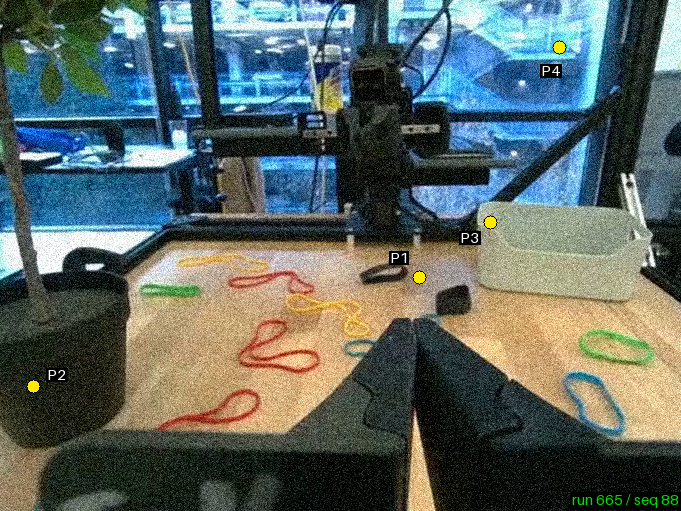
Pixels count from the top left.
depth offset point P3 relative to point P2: 0.355 metres
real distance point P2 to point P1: 0.438 metres
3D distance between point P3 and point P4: 2.785 metres
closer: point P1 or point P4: point P1
